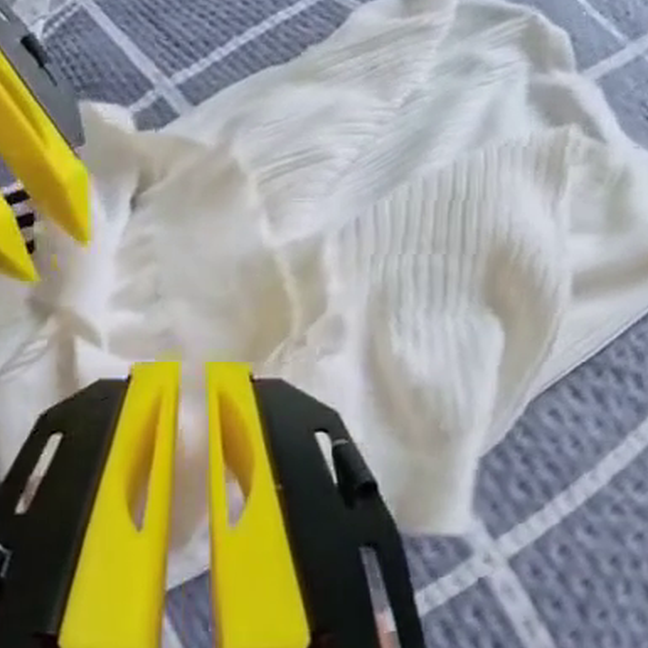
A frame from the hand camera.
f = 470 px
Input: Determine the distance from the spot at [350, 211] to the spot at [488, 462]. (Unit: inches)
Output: 5.4
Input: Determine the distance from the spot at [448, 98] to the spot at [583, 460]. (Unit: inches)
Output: 8.0
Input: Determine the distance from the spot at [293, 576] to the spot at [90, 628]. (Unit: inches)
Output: 1.2
